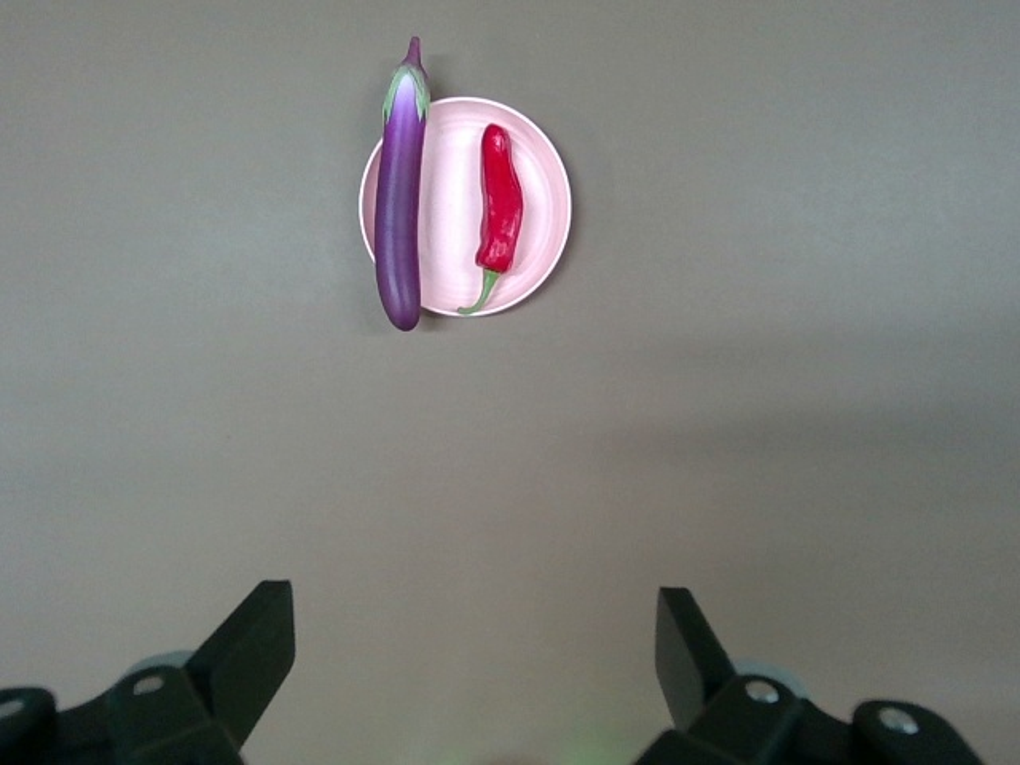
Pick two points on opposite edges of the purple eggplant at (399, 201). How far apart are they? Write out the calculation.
Actual span ≈ 23.0 cm
Edge pixels: (394, 323), (407, 54)
Apparent span = √((407 - 394)² + (323 - 54)²) = 269 px
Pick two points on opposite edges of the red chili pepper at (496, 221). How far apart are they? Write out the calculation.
Actual span ≈ 15.3 cm
Edge pixels: (486, 299), (508, 132)
Apparent span = √((508 - 486)² + (299 - 132)²) = 168 px
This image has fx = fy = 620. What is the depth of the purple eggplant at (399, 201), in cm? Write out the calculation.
Depth = focal length · actual span / apparent span = 620 · 23.0 / 269 = 53.0 cm
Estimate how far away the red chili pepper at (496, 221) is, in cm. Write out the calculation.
Depth = focal length · actual span / apparent span = 620 · 15.3 / 168 = 56.5 cm
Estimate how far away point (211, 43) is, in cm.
57.8
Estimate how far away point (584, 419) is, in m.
0.627
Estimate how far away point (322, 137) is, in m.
0.590
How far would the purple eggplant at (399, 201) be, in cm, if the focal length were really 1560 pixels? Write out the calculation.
Depth = focal length · actual span / apparent span = 1560 · 23.0 / 269 = 133.4 cm
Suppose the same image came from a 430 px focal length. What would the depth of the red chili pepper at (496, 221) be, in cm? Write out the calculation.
Depth = focal length · actual span / apparent span = 430 · 15.3 / 168 = 39.2 cm
